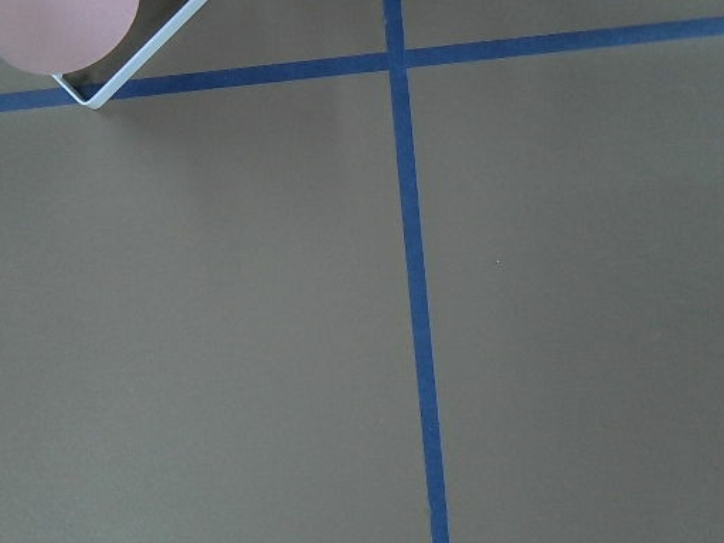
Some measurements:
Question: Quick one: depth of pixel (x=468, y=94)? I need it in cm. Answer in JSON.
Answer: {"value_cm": 36.4}

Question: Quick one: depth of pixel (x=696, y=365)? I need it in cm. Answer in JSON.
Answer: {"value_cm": 37.8}

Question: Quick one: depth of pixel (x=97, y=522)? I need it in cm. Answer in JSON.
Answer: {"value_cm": 38.1}

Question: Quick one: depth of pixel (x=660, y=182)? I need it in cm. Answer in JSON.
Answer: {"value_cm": 36.9}

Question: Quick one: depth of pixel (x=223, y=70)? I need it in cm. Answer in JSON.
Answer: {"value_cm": 36.1}

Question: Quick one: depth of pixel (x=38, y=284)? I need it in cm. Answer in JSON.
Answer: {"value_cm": 36.9}

